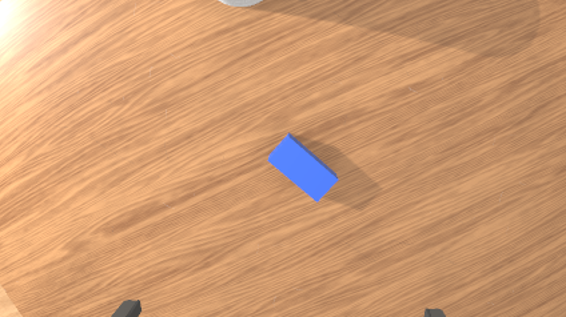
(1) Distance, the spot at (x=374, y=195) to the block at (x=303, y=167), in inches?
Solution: roughly 3.4 inches
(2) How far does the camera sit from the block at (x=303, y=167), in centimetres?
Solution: roughly 41.6 centimetres
